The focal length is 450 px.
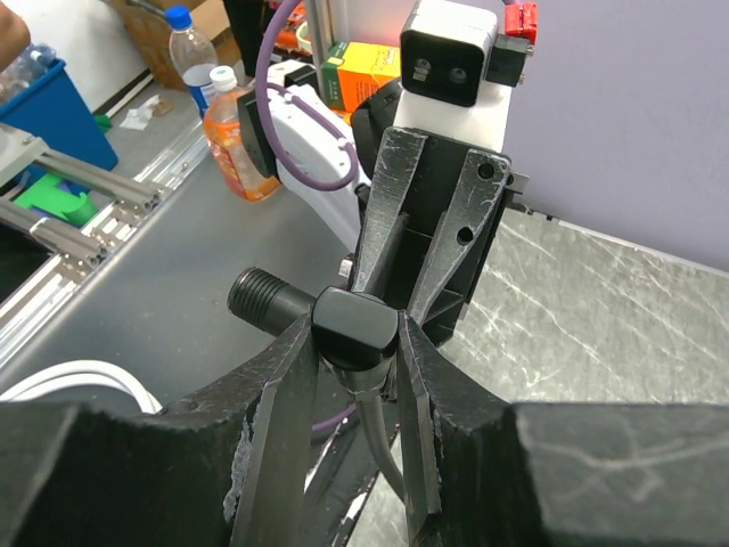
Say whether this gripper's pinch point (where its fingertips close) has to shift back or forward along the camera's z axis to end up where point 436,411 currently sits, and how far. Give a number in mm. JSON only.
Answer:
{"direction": "back", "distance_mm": 76}

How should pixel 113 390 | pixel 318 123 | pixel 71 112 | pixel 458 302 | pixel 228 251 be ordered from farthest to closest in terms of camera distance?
pixel 71 112
pixel 228 251
pixel 113 390
pixel 318 123
pixel 458 302

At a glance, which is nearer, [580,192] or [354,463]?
[354,463]

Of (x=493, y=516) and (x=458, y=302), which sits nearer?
(x=493, y=516)

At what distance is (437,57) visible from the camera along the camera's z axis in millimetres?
211

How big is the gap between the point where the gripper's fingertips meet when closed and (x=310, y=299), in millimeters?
25

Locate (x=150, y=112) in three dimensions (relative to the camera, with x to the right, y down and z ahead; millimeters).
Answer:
(-1107, -791, 2211)

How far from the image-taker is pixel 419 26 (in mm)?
202

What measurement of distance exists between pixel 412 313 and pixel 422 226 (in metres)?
0.055

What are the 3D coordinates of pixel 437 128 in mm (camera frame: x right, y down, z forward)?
(35, -76, 238)

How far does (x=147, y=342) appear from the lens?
1.956ft

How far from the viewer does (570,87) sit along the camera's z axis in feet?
1.818

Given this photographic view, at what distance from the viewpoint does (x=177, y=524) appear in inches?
2.04

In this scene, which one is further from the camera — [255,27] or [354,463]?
[255,27]

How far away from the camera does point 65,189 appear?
0.777 metres

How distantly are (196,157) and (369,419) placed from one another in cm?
74.3

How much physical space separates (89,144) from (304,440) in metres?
2.172

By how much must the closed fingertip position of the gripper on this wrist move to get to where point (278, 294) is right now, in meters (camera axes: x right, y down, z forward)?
(-0.029, -0.010, 0.012)

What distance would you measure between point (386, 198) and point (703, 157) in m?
0.518

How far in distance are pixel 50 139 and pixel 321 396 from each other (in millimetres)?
1779

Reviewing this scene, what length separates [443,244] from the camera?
21.0 cm

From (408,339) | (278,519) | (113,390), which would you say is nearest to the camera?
(278,519)

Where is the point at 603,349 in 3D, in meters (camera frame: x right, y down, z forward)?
(0.288, 0.098, 0.557)

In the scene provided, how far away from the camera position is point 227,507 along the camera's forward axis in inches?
2.46

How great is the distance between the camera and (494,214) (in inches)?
9.62

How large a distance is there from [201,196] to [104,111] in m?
1.917

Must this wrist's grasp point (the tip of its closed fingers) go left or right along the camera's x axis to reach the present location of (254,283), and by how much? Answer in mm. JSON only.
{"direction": "left", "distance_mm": 38}
